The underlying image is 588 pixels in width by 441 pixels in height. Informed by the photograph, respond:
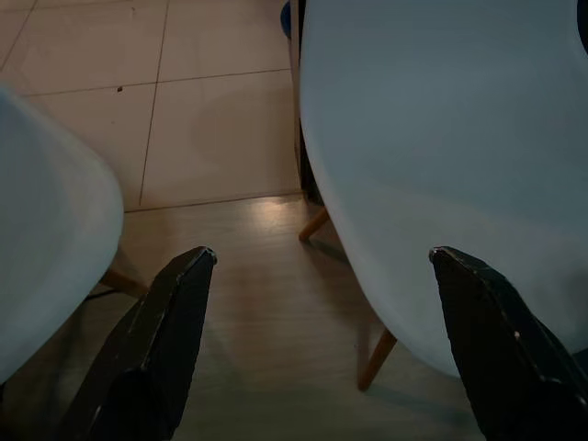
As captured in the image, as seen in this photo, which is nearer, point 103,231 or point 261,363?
point 103,231

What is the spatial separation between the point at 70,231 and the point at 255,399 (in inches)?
20.70

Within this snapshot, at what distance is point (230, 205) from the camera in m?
0.934

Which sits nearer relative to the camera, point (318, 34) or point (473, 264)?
point (473, 264)

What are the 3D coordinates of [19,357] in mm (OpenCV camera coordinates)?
(-266, 133, 356)

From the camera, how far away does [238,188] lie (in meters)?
0.965

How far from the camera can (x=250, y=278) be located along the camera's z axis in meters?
0.840

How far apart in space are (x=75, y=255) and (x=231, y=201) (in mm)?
563

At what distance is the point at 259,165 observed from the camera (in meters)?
1.010

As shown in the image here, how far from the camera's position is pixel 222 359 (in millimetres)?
781

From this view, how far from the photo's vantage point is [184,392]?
3.18 inches

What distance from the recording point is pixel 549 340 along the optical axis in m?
0.072

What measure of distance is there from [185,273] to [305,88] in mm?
395

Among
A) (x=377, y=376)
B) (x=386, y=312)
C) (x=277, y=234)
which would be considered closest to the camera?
(x=386, y=312)

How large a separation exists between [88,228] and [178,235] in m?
0.492

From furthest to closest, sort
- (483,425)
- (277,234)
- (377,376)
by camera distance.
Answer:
(277,234), (377,376), (483,425)

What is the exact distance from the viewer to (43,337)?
368 millimetres

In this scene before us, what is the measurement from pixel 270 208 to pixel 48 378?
602mm

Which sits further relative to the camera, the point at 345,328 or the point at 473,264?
the point at 345,328

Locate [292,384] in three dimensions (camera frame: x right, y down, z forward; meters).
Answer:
(-0.007, 0.338, 0.763)

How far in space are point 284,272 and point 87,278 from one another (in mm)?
495

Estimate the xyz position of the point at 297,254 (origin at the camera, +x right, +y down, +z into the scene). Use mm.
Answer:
(2, 79, 863)

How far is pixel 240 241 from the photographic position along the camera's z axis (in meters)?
0.882
